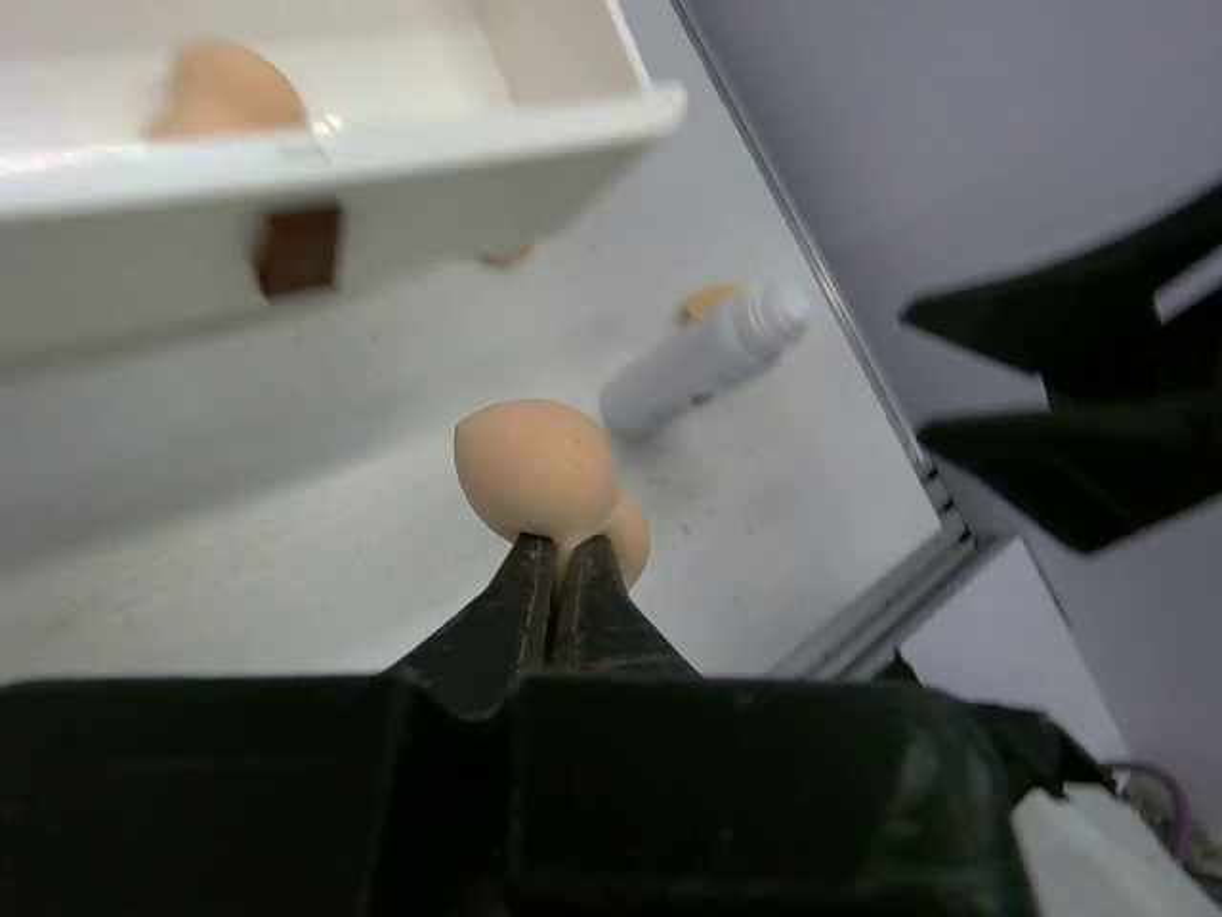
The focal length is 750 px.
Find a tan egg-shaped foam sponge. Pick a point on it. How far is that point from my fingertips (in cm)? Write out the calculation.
Where the fingertips would meet: at (569, 550), depth ≈ 14.9 cm
Tan egg-shaped foam sponge: at (531, 459), depth ≈ 13.7 cm
Ahead = object depth - fingertip depth = 13.7 - 14.9 = -1.2 cm
Right of the fingertips ≈ -0.6 cm
Down from the fingertips ≈ -1.8 cm
Total distance = √(ahead² + right² + down²) = √((-1.2)² + (-0.6)² + (-1.8)²) = 2.2 cm
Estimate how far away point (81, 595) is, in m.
0.32
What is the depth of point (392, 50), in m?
0.28
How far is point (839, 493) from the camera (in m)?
0.56
